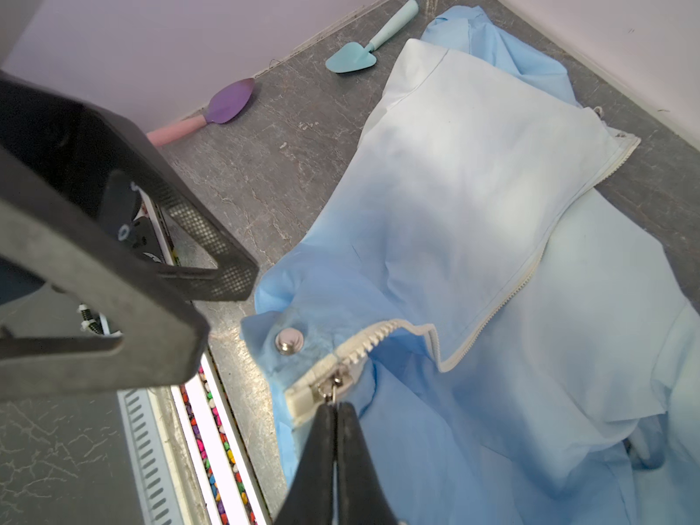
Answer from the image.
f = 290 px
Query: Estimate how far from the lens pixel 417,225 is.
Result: roughly 362 mm
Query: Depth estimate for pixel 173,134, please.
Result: roughly 493 mm
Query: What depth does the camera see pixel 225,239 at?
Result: roughly 107 mm
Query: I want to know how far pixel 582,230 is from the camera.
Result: roughly 341 mm
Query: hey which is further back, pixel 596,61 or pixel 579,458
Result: pixel 596,61
